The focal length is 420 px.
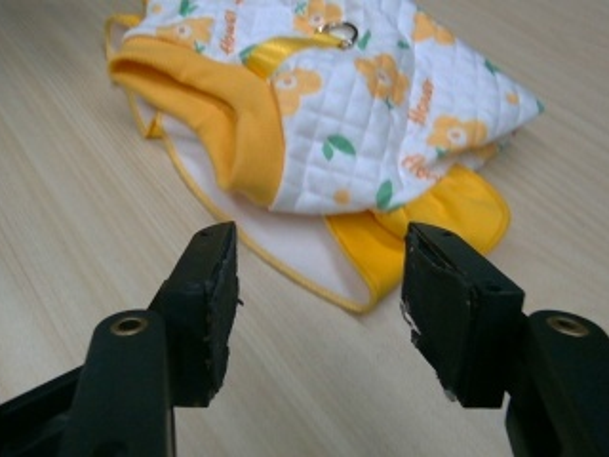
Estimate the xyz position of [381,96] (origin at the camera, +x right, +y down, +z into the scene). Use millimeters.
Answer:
(35, -60, 189)

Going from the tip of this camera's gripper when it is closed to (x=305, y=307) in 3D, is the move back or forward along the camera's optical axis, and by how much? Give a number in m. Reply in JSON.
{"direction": "forward", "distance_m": 0.066}

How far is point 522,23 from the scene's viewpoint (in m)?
0.296

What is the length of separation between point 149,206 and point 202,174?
3.1 cm

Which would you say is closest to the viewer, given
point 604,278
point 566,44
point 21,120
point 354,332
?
point 354,332

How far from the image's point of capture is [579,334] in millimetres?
65

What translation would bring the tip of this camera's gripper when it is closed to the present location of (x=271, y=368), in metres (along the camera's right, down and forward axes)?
(-0.017, 0.049, 0.052)

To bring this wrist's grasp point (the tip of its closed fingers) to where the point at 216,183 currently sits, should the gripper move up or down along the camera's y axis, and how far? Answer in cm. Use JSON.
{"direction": "up", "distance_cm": 2.9}

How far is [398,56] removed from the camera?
204 millimetres

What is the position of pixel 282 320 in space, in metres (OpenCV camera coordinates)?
(-0.009, 0.039, 0.175)

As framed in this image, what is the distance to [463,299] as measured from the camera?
0.238ft

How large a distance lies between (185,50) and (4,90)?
4.64 inches

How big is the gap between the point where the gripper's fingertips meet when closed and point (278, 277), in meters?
0.076

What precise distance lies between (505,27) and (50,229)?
0.313 metres

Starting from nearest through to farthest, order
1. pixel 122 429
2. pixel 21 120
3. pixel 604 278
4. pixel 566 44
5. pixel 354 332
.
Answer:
pixel 122 429, pixel 354 332, pixel 604 278, pixel 21 120, pixel 566 44

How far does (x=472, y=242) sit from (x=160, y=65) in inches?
6.79

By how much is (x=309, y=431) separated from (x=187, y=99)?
0.534 ft

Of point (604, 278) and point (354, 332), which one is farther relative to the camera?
point (604, 278)

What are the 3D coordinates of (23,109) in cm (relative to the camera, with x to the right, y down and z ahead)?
(-16.1, -6.8, 22.8)

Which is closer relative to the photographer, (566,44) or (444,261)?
(444,261)

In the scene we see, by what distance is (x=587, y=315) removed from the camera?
7.30 inches

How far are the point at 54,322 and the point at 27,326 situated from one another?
11 millimetres

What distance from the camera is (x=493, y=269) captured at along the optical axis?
7.6 cm

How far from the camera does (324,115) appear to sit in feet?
0.595

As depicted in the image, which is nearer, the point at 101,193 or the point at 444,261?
the point at 444,261

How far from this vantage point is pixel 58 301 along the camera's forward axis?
0.565ft

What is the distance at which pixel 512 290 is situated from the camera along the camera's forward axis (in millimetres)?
69
